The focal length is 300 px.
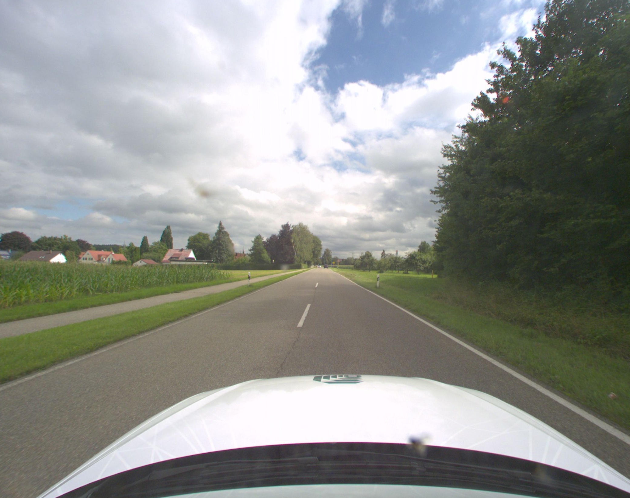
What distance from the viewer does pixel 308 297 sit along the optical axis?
1341cm

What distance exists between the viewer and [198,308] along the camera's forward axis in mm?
10134

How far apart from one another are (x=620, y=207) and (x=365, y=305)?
7725mm

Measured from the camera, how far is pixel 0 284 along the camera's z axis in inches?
436

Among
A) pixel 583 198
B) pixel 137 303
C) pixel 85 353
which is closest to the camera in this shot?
pixel 85 353

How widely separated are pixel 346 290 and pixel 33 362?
43.0 feet

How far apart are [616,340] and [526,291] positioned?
18.5 feet

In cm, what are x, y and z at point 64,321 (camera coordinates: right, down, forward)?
(-790, 228, 978)

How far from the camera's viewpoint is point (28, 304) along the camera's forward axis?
1198 cm

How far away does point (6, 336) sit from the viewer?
768 cm

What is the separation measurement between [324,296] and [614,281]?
1013cm

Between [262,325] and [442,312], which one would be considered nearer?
[262,325]

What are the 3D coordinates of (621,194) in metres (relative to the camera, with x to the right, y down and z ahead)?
(7.63, -1.35, 6.94)

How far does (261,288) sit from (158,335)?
11926 millimetres

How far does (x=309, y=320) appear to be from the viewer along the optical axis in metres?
7.76

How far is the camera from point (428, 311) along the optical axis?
28.4 ft

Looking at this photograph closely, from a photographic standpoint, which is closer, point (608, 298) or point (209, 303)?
point (608, 298)

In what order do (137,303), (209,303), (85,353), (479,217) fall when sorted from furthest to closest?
(137,303), (479,217), (209,303), (85,353)

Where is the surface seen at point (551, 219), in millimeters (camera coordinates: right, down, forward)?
(8281, -1027, 9855)

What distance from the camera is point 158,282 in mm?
20451

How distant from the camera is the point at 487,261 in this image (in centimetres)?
1396

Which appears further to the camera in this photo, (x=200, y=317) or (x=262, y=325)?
(x=200, y=317)

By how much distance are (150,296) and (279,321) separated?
38.5 ft
